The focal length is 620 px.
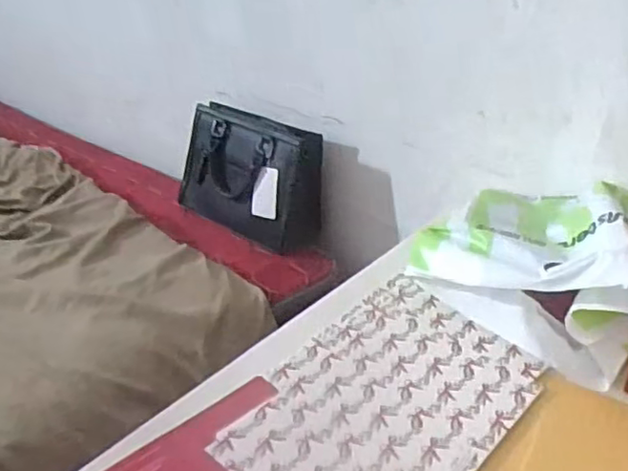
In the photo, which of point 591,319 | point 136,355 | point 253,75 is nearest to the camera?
point 591,319

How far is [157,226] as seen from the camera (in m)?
1.090

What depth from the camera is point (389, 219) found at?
1048mm

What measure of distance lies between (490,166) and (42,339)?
2.128 ft

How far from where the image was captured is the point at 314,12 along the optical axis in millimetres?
997

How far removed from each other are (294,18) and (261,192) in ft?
0.958

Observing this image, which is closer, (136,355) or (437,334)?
(437,334)

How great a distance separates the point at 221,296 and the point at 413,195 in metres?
0.345

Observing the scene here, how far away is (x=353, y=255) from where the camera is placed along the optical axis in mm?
1069

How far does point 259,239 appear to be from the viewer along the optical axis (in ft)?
3.426

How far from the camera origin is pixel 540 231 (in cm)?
72.2

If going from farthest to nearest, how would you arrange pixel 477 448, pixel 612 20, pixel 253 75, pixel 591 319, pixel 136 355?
pixel 253 75 → pixel 136 355 → pixel 612 20 → pixel 591 319 → pixel 477 448

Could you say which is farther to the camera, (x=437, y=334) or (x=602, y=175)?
(x=602, y=175)

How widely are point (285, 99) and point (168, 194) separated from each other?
29.6cm

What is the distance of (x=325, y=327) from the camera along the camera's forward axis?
0.661m

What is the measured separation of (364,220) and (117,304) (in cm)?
42.3

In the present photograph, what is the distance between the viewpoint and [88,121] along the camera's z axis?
4.936 ft

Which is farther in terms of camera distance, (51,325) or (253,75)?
(253,75)

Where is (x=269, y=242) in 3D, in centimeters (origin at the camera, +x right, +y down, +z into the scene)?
(-7.4, 1.1, 104.2)

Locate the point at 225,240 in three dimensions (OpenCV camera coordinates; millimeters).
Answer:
(-152, 8, 1075)

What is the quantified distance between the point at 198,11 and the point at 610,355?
2.985 feet

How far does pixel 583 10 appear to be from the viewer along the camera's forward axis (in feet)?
2.441

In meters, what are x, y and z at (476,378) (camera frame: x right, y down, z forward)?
(0.154, 0.136, 0.596)
